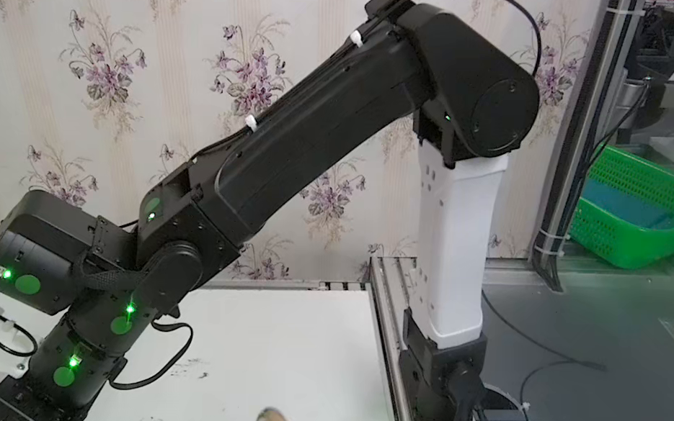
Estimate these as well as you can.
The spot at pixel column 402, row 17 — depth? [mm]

336 mm

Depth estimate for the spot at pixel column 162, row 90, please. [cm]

73.0 cm

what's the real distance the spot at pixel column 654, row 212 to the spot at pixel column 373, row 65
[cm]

88.7 cm

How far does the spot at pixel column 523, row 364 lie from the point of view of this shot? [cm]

67.7 cm

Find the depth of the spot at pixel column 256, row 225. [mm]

339 mm

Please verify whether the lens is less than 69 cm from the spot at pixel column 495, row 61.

Yes

